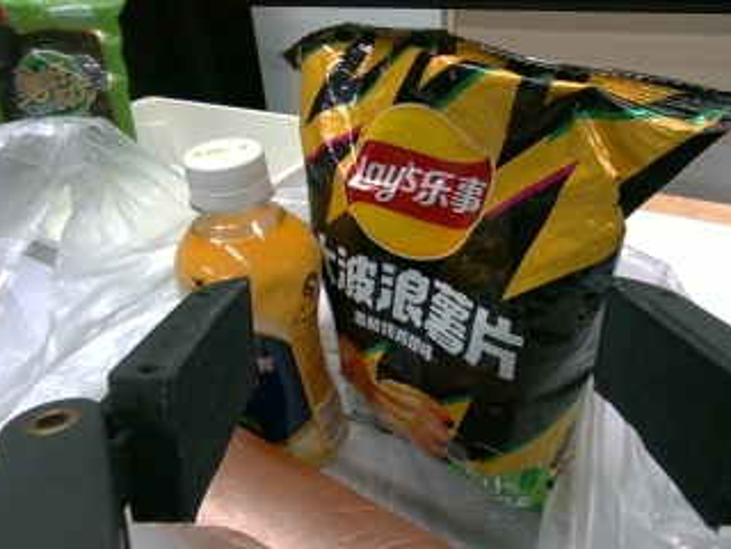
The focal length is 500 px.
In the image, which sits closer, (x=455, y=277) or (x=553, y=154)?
(x=553, y=154)

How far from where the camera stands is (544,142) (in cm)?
13.9

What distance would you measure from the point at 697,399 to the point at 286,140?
1.527ft

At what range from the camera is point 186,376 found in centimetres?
7.1

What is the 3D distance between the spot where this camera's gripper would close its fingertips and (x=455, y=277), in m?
0.065

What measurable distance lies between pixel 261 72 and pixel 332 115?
5.680ft

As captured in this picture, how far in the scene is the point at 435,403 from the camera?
0.651 ft

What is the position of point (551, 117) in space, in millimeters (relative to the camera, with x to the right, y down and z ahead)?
(51, -43, 134)

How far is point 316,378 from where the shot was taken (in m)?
0.238

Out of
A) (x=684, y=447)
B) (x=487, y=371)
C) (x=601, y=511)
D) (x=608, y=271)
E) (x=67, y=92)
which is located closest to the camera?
(x=684, y=447)

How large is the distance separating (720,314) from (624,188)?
0.275 meters

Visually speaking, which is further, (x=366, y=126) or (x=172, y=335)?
(x=366, y=126)

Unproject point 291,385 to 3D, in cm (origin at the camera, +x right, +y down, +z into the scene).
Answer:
(-3.4, 5.0, 22.7)

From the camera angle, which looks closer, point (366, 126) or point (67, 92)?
point (366, 126)

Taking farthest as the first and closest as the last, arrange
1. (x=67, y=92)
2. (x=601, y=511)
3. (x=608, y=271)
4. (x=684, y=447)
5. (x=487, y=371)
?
(x=67, y=92) > (x=601, y=511) > (x=487, y=371) > (x=608, y=271) > (x=684, y=447)

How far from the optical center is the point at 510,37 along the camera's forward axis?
138.3cm

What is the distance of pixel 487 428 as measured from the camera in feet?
0.608

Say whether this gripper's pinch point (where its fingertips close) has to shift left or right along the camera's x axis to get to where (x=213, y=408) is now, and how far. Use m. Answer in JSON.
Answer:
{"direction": "left", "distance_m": 0.037}

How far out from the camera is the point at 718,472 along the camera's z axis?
2.70 inches

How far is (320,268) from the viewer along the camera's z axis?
0.212m

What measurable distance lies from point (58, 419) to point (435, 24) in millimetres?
1586

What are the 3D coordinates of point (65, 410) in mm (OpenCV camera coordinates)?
(-38, 17, 64)

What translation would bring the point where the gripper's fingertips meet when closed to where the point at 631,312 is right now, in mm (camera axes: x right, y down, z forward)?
(35, 0, -25)

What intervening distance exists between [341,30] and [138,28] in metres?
1.559

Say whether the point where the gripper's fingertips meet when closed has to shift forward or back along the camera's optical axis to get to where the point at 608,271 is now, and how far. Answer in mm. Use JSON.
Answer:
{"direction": "forward", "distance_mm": 24}

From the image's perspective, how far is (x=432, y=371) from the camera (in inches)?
7.56

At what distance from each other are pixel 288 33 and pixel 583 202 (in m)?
1.756
